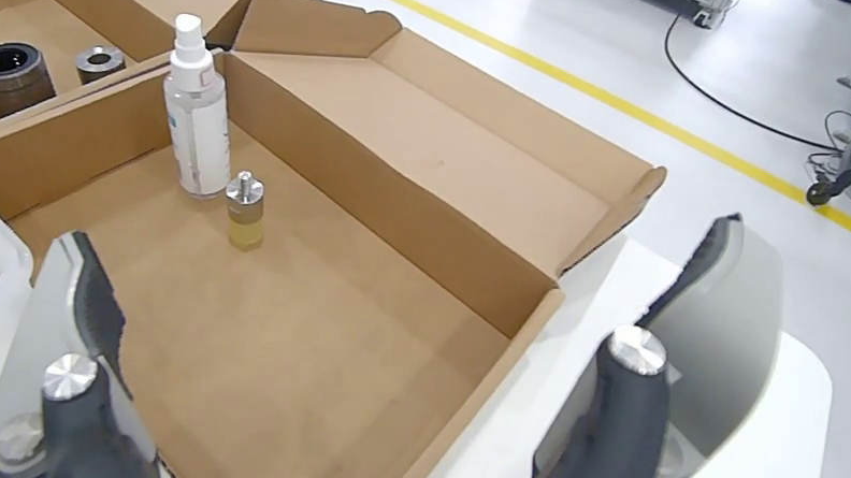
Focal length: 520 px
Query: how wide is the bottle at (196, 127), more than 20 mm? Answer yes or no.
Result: yes
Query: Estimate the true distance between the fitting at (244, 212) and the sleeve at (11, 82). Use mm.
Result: approx. 201 mm
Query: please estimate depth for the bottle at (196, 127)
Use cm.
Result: approx. 35.9 cm
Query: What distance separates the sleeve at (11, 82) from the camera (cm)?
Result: approx. 36.9 cm
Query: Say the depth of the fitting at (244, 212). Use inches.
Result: approx. 14.0 in
